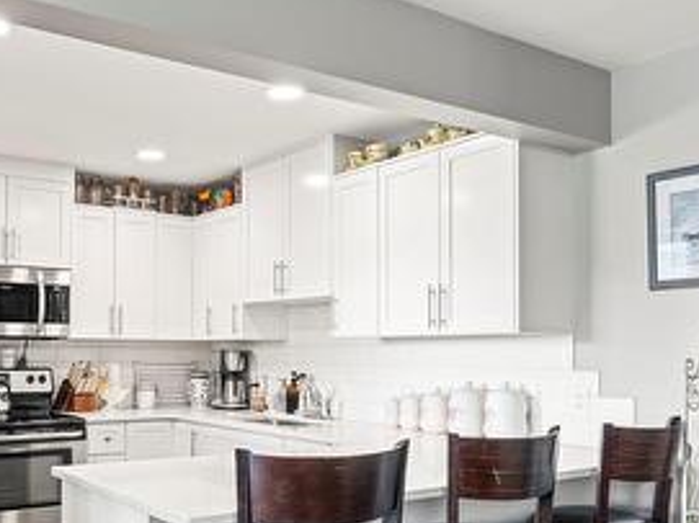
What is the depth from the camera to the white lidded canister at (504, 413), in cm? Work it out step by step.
Opposite edges: (506, 384), (506, 436)
Physical size across the line of sight ≈ 22.0 cm
Size in the image = 436 - 384 = 52 px
Focal length ≈ 770 px
Distance from the camera = focal length × physical size / size in the image = 770 × 22.0 / 52 = 325.8 cm
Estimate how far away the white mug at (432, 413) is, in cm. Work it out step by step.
Opposite edges: (436, 388), (434, 432)
Physical size across the line of sight ≈ 21.0 cm
Size in the image = √((436 - 434)² + (432 - 388)²) = 44 px
Distance from the camera = focal length × physical size / size in the image = 770 × 21.0 / 44 = 367.5 cm
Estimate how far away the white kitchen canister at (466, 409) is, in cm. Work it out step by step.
Opposite edges: (466, 382), (466, 435)
Physical size across the line of sight ≈ 23.5 cm
Size in the image = 435 - 382 = 53 px
Distance from the camera = focal length × physical size / size in the image = 770 × 23.5 / 53 = 341.4 cm
